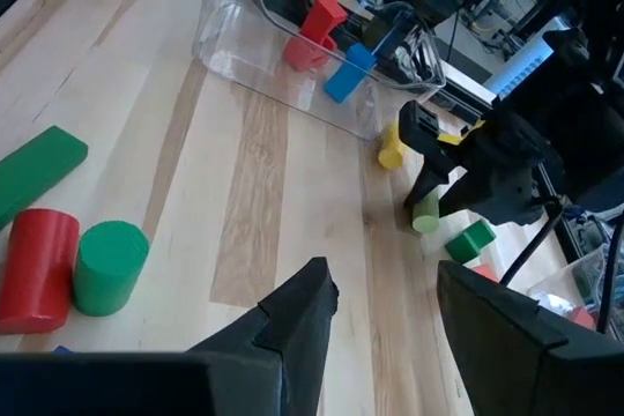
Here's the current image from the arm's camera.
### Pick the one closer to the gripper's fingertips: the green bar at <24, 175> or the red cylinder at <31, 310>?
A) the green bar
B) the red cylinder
B

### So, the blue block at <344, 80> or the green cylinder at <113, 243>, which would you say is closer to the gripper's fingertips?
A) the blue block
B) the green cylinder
B

